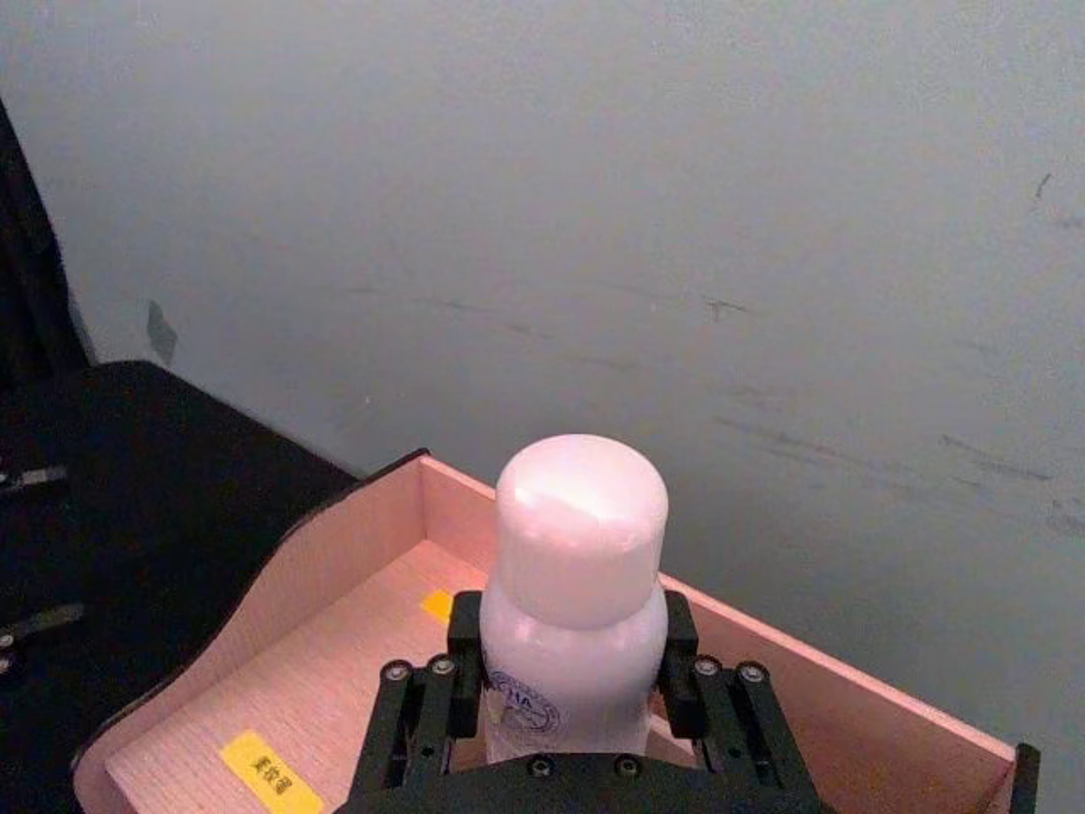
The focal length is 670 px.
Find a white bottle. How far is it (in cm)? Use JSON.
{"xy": [573, 609], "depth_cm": 12.7}
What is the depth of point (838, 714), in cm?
23.9
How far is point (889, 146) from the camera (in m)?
0.245
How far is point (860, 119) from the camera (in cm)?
24.7
